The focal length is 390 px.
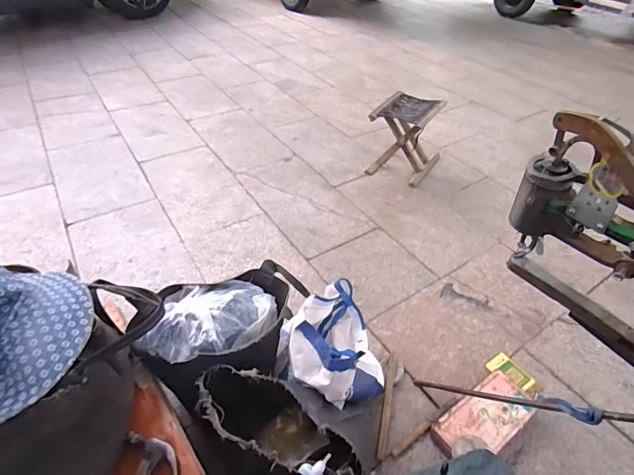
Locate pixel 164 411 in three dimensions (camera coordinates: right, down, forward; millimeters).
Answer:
(-254, 294, 681)

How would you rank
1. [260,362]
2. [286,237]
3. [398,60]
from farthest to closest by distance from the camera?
1. [398,60]
2. [286,237]
3. [260,362]

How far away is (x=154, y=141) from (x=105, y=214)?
0.450 m

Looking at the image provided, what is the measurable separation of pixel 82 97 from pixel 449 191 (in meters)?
1.772

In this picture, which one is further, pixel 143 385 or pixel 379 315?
pixel 379 315

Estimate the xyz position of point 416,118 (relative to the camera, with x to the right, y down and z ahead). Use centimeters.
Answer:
(35.8, -42.5, 134.2)

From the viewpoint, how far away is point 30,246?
125.4cm

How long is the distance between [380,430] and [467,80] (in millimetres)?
1956

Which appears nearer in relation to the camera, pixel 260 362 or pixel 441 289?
pixel 260 362

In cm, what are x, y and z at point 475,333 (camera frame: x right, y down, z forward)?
(41.3, 25.0, 96.5)

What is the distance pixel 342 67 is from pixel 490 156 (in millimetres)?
1087

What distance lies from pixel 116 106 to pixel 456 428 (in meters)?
1.938

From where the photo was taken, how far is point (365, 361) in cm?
85.5

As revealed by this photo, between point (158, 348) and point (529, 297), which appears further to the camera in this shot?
point (529, 297)

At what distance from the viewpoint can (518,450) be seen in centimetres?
75.2

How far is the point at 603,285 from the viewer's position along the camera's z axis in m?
1.028

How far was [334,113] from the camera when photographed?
1.820 m

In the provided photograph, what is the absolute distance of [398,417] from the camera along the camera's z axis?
0.825 meters

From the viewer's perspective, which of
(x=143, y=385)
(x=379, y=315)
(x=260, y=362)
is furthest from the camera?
(x=379, y=315)

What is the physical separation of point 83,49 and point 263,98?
120.7 centimetres

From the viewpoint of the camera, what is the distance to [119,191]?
144.3 centimetres

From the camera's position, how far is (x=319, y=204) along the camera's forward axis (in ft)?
4.470

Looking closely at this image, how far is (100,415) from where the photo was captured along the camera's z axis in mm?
527
